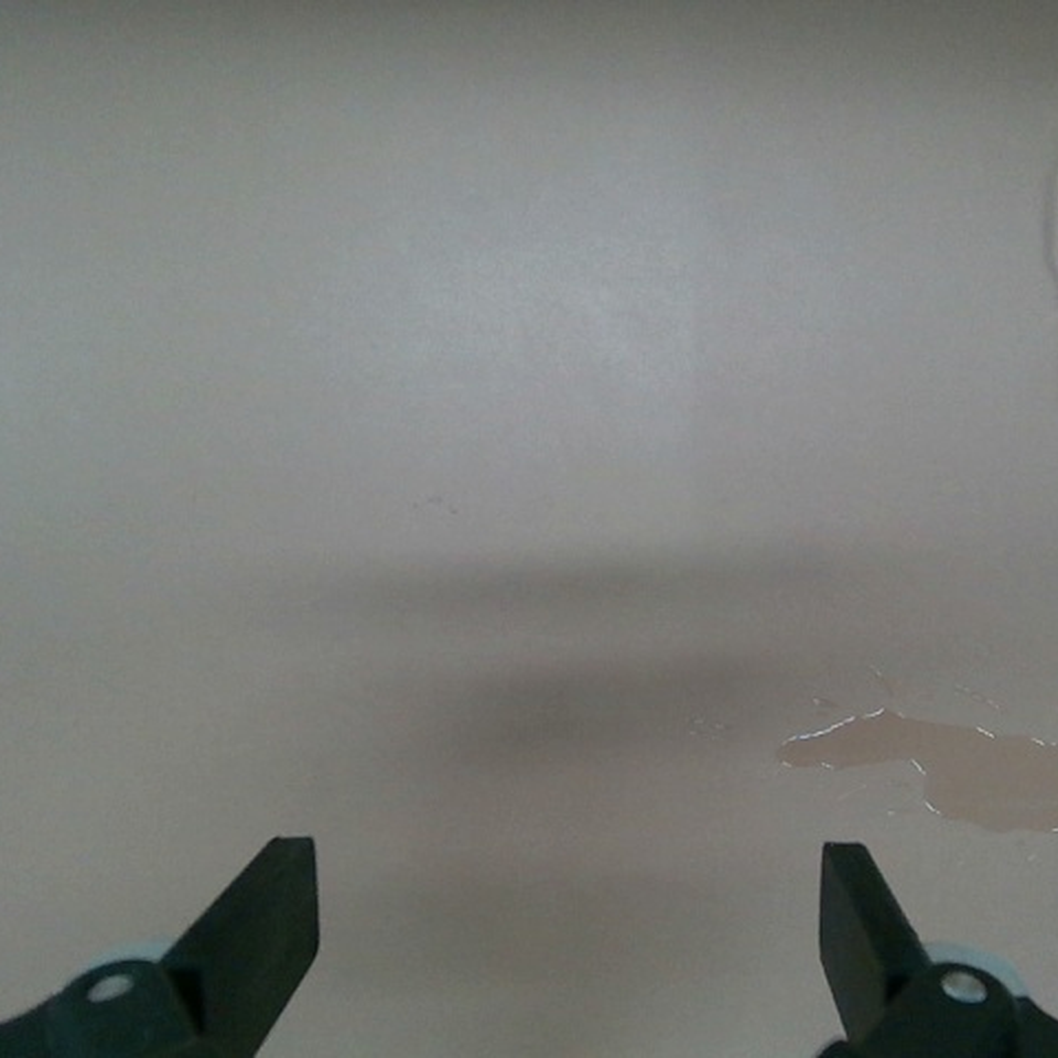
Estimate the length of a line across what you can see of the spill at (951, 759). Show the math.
Real size ≈ 6.5 cm
Endpoints: (944, 817), (956, 725)
Size in the image = √((956 − 944)² + (817 − 725)²) = 93 px
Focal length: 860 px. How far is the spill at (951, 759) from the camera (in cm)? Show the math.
Depth = focal length × real size / size in the image = 860 × 6.5 / 93 = 60.1 cm
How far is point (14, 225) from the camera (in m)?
0.507
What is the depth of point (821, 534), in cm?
55.1
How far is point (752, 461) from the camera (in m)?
0.543
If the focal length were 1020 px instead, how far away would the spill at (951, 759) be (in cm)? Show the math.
Depth = focal length × real size / size in the image = 1020 × 6.5 / 93 = 71.3 cm
